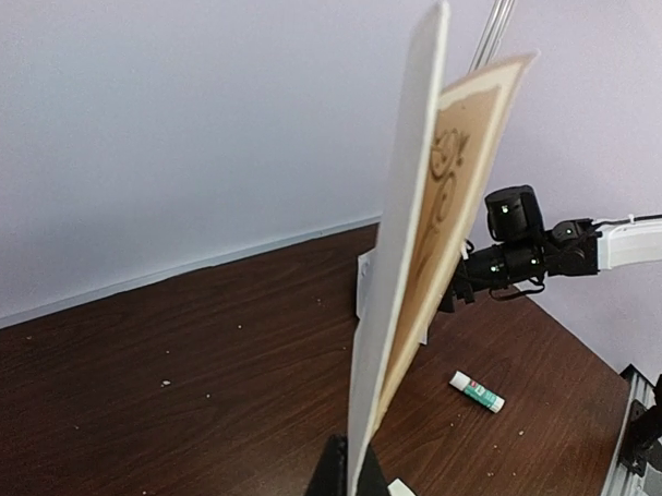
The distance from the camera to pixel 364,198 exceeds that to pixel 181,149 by 35.4cm.
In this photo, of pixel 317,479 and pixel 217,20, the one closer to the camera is pixel 317,479.
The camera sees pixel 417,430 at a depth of 43.4cm.
